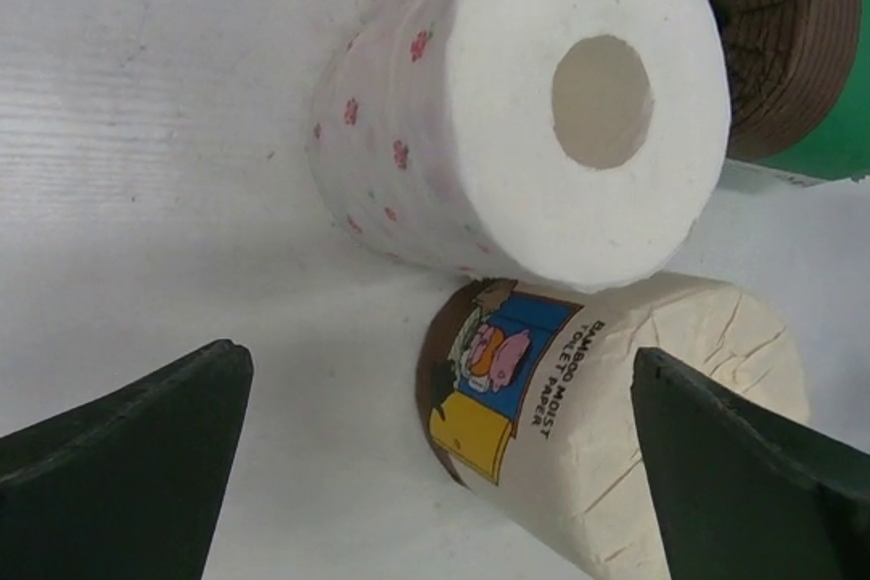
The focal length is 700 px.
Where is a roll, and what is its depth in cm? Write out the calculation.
Location: (528, 347)
Edge pixels: (512, 518), (687, 277)
Span in pixels = √((687 - 512)² + (518 - 277)²) = 298 px
Physical span ≈ 10.6 cm
Distance from the camera = focal length · physical span / span in pixels = 700 · 10.6 / 298 = 24.9 cm
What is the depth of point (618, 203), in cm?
21.1
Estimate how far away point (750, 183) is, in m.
0.406
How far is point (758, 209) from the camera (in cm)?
41.1
